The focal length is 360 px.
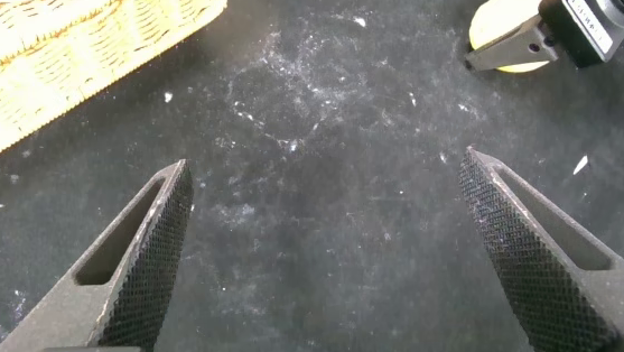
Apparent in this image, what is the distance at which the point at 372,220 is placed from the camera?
0.802 ft

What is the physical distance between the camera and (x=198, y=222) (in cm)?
22.0

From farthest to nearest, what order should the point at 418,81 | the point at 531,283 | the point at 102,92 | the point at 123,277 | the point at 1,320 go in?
the point at 418,81, the point at 102,92, the point at 1,320, the point at 531,283, the point at 123,277

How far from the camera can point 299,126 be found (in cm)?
25.5

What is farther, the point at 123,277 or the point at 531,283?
the point at 531,283

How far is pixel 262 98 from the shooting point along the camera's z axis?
0.838ft

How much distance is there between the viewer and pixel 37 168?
0.209m

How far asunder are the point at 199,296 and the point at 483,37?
27.8 centimetres

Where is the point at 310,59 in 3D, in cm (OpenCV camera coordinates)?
(-0.1, -8.7, 27.3)

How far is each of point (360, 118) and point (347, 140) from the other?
21 mm

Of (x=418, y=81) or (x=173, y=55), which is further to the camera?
(x=418, y=81)

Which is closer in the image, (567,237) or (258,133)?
(567,237)

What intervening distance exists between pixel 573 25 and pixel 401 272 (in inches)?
6.90

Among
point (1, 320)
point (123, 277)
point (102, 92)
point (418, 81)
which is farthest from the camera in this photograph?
point (418, 81)

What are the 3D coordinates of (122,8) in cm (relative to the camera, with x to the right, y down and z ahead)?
(-10.6, -9.4, 19.7)

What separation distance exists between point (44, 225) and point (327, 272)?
0.557ft

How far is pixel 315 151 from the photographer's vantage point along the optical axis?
251 millimetres

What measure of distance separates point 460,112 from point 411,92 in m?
0.042

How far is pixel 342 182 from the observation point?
0.814ft

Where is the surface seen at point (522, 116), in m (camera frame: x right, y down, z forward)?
(0.170, -0.048, 0.299)

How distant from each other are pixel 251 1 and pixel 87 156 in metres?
0.165

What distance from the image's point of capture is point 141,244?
0.076 meters

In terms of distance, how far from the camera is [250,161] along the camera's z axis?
23.9 centimetres
